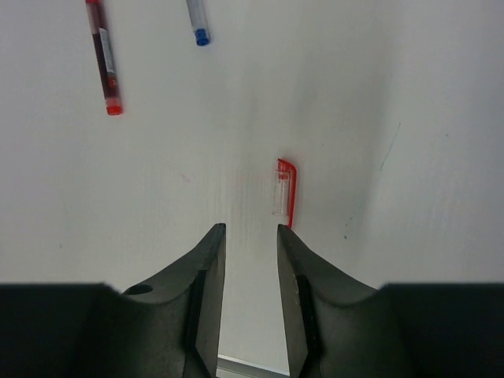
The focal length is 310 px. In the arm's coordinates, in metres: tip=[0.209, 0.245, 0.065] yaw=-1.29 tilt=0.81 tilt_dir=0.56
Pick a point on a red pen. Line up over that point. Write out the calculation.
Red pen: pixel (109, 68)
Going straight down, the gripper lands at: (276, 213)
Gap right in the picture ≈ -0.118 m
Gap up in the picture ≈ 0.100 m
Picture right, in the arm's axes = (cos(yaw), sin(yaw)) = (cos(-1.29), sin(-1.29)) = (0.277, -0.961)
Picture up, in the arm's axes = (-sin(yaw), cos(yaw)) = (0.961, 0.277)
Move = gap right × picture right + gap up × picture up = -0.118 × (0.277, -0.961) + 0.100 × (0.961, 0.277) = (0.063, 0.141) m
Target = tip + move = (0.209, 0.245) + (0.063, 0.141) = (0.272, 0.386) m
Length of the move = √(0.063² + 0.141²) = 0.154 m
Lined up to begin with (within 0.02 m)? 0.154 ≥ 0.02, so no
